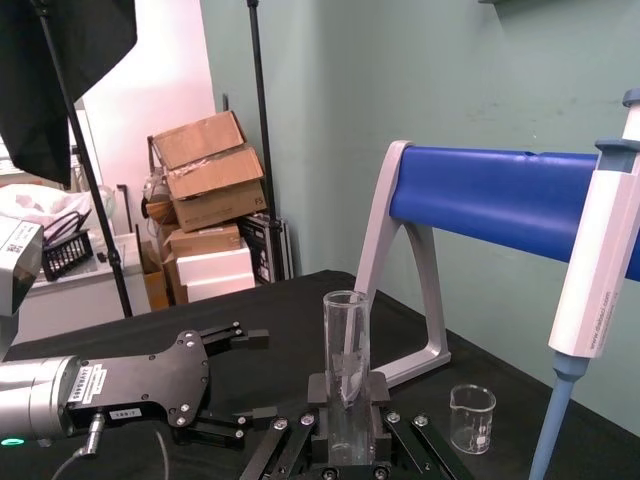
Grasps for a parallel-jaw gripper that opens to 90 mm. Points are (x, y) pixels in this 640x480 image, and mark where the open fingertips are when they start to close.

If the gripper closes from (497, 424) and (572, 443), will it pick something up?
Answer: No

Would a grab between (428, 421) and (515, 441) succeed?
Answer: Yes

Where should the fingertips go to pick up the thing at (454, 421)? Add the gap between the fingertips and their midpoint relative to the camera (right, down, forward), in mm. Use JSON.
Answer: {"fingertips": [[438, 414], [505, 429]], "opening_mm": 60, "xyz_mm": [139, 166, 370]}

